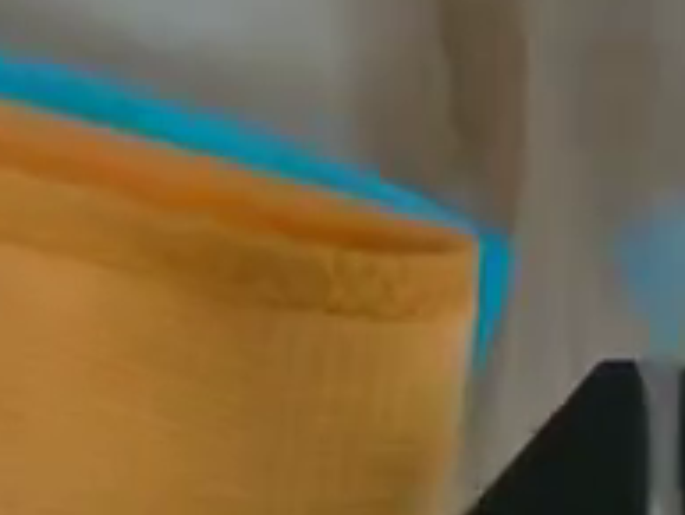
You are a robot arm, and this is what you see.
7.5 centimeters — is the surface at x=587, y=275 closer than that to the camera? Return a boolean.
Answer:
false
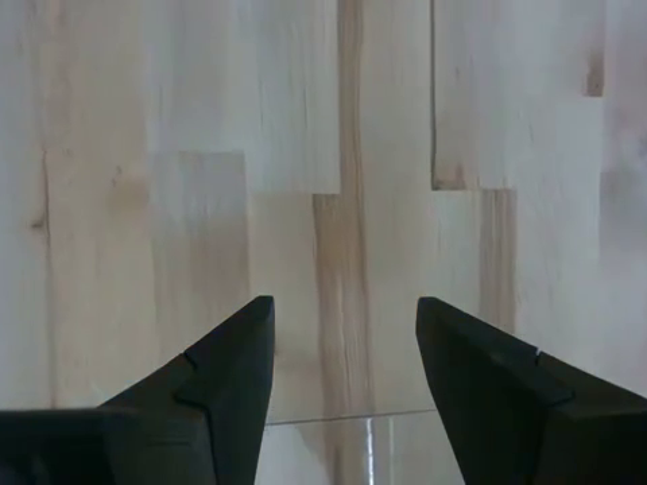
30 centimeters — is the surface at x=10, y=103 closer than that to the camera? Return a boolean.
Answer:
true
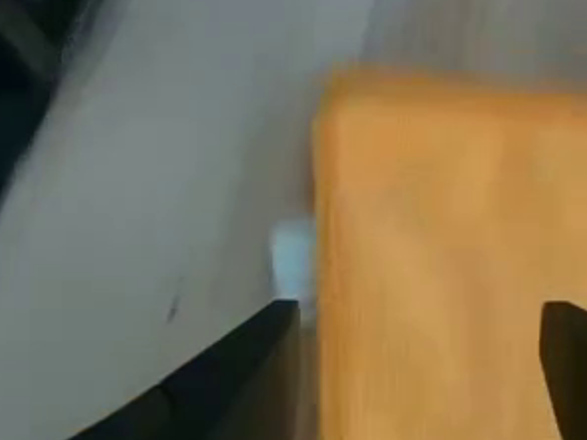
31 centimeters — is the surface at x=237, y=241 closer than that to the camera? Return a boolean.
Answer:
true
